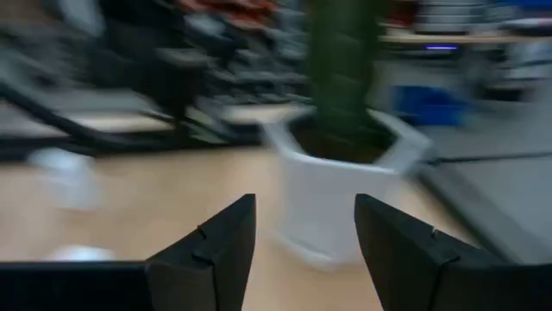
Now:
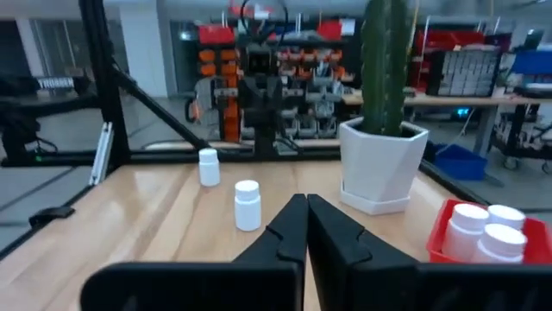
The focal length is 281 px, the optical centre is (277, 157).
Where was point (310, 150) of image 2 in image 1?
[248, 131]
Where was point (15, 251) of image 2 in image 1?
out of view
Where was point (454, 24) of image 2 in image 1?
out of view
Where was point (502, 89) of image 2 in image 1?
[491, 24]
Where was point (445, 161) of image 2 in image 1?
[422, 106]
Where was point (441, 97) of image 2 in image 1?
[425, 34]
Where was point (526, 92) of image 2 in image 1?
[516, 28]
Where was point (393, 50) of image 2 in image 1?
out of view
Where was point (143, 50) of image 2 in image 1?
out of view
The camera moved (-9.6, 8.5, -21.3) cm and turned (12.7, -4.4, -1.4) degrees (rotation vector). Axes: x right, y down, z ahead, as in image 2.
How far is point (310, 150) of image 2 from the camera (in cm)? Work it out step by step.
Match in image 1: (248, 131)
Lens distortion: small
With the camera's turn undone = (248, 131) rotated by (-12.7, 4.4, 1.4) degrees = (270, 193)
Disparity in y = 193 − 150 = 43 px
Pixels from centre = 193 − 157 = 36 px
Depth = (focal length × move down − pixels from centre × move ahead) / disparity = (281 × 8.5 − 36 × (-21.3)) / 43 = (2388.5 − (-766.8)) / 43 = 3155.3 / 43 = 73.4 cm
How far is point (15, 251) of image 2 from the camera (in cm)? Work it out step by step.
Match in image 1: out of view, so can't triangulate
Depth ≈ 37.4 cm
